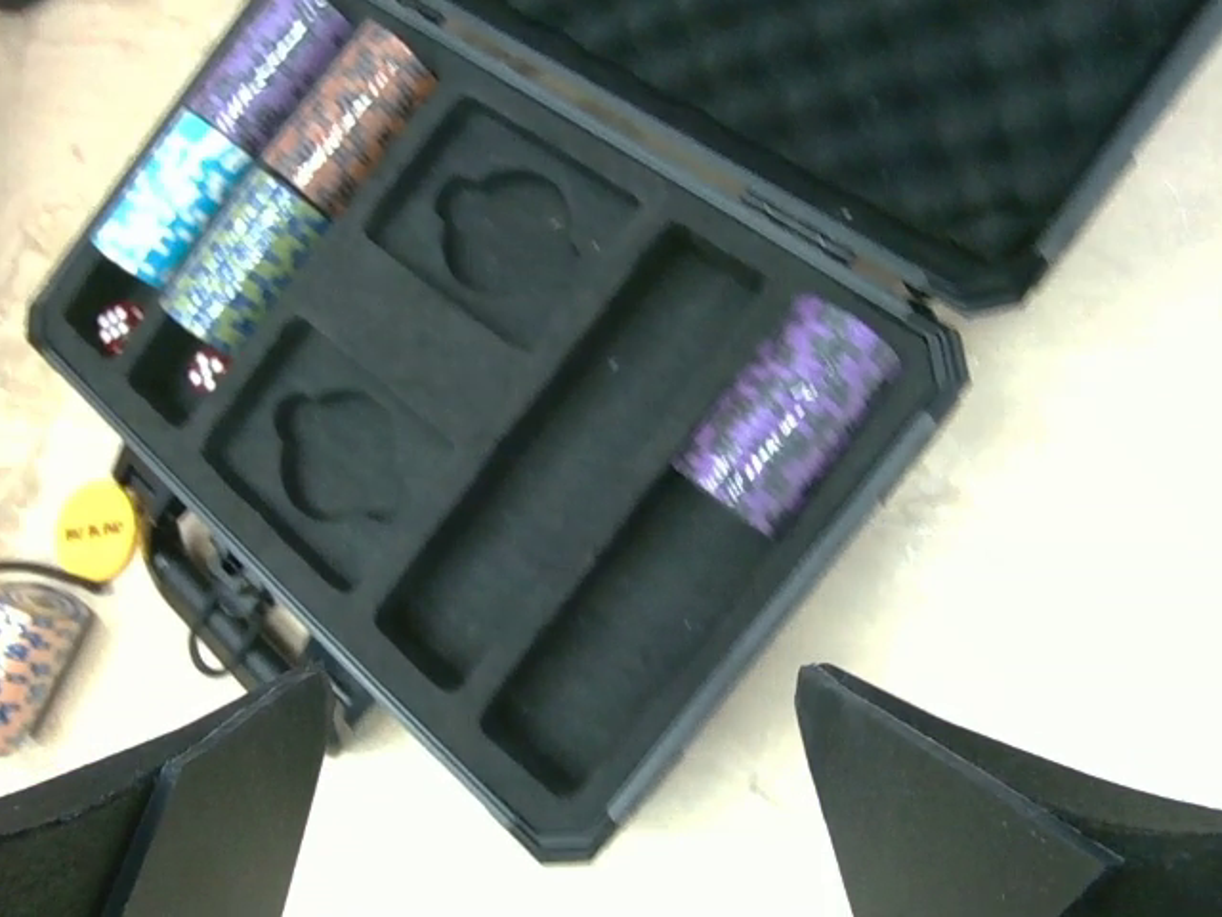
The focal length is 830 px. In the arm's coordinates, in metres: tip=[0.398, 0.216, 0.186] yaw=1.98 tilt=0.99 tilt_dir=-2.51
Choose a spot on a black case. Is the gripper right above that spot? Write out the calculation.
Black case: pixel (856, 151)
Spot straight below the gripper: (685, 665)
Error right in the picture ≈ 0.062 m
Error up in the picture ≈ 0.155 m
Picture right, in the arm's axes = (cos(yaw), sin(yaw)) = (cos(1.98), sin(1.98)) = (-0.398, 0.917)
Picture up, in the arm's axes = (-sin(yaw), cos(yaw)) = (-0.917, -0.398)
Move = error right × picture right + error up × picture up = 0.062 × (-0.398, 0.917) + 0.155 × (-0.917, -0.398) = (-0.167, -0.005) m
New position = tip + move = (0.398, 0.216) + (-0.167, -0.005) = (0.231, 0.211) m
Distance to move = √((-0.167)² + (-0.005)²) = 0.167 m
Lined up (within 0.02 m)? 0.167 ≥ 0.02, so no
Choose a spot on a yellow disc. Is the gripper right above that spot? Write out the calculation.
Yellow disc: pixel (98, 526)
Spot straight below the gripper: (685, 665)
Error right in the picture ≈ -0.290 m
Error up in the picture ≈ 0.063 m
Picture right, in the arm's axes = (cos(yaw), sin(yaw)) = (cos(1.98), sin(1.98)) = (-0.398, 0.917)
Picture up, in the arm's axes = (-sin(yaw), cos(yaw)) = (-0.917, -0.398)
Move = error right × picture right + error up × picture up = -0.290 × (-0.398, 0.917) + 0.063 × (-0.917, -0.398) = (0.058, -0.291) m
New position = tip + move = (0.398, 0.216) + (0.058, -0.291) = (0.456, -0.075) m
Distance to move = √(0.058² + (-0.291)²) = 0.297 m
Lined up (within 0.02 m)? 0.297 ≥ 0.02, so no
